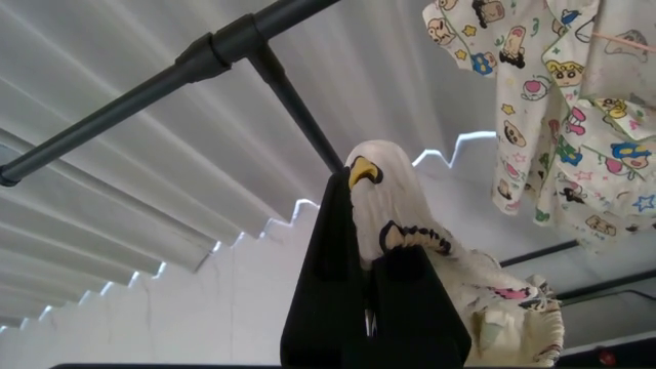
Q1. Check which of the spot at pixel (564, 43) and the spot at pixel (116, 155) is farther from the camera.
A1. spot at pixel (116, 155)

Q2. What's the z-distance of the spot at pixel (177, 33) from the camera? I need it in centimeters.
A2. 83.9

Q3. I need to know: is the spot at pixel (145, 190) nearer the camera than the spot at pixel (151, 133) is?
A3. No.

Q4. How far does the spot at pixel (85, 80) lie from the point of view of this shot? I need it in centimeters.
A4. 89.2

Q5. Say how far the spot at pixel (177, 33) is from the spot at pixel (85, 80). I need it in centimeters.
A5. 29.9

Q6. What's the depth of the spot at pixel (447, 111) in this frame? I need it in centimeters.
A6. 122.1

